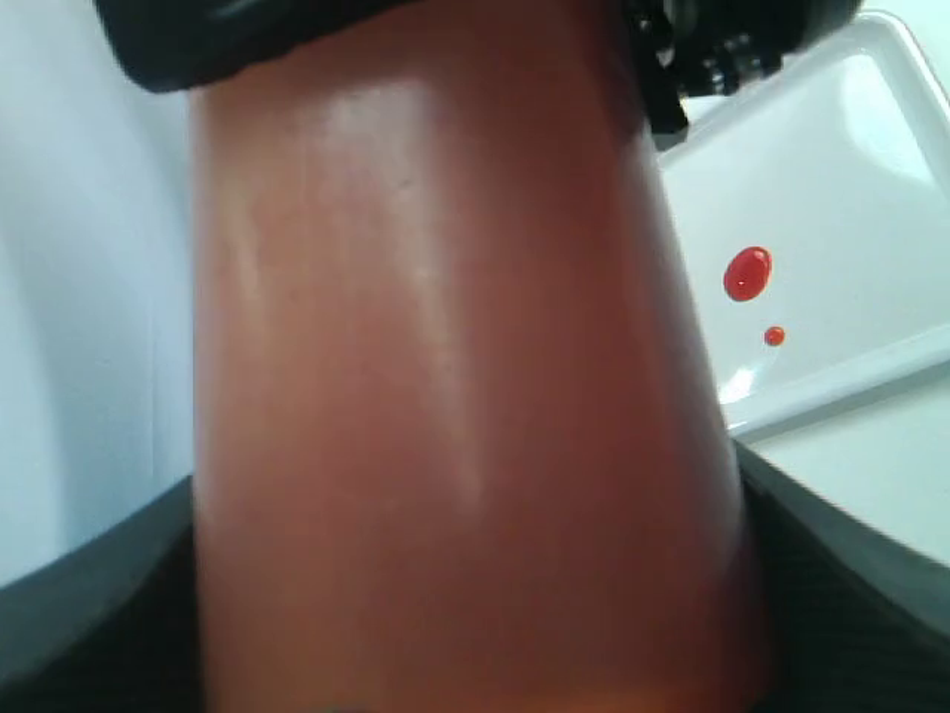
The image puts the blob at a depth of 16 in.
